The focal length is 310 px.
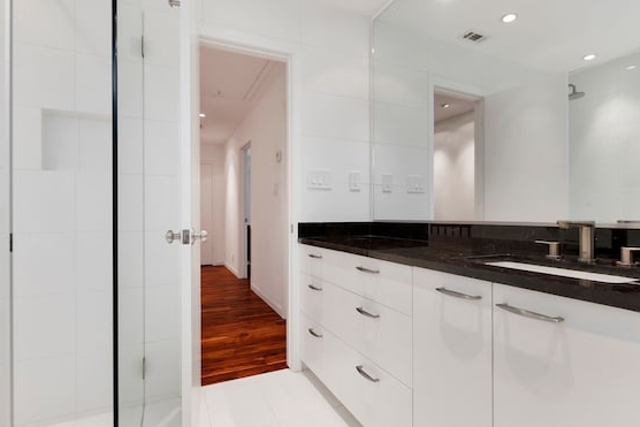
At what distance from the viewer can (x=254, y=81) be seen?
3352 millimetres

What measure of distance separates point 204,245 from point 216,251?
0.91 feet

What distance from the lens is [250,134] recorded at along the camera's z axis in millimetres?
4307

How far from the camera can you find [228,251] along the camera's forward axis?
6.05m

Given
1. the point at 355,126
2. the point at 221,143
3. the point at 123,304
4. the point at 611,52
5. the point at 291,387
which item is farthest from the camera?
the point at 221,143

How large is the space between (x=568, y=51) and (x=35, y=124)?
2246 mm

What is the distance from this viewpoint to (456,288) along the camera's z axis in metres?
0.93

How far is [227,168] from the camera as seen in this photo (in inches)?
239

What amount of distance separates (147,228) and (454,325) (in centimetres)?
129

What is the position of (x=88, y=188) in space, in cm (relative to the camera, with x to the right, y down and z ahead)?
(-110, -12, 145)

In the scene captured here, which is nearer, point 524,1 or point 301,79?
point 524,1

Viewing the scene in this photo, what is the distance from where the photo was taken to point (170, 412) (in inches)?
47.5

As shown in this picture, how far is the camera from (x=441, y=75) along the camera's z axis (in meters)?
1.82

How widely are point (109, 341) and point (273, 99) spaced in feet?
8.36

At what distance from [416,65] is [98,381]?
2509mm

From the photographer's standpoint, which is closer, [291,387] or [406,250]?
[406,250]

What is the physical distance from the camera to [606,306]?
2.02ft

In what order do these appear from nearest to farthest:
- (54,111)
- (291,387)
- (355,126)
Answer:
(54,111) < (291,387) < (355,126)

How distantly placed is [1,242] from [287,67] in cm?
173

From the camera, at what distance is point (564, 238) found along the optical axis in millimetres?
1234

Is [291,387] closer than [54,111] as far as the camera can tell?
No

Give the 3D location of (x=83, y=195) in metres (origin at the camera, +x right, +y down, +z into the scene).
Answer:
(-1.11, -0.09, 1.45)

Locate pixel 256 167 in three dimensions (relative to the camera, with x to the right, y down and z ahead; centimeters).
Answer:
(-83, -60, 403)
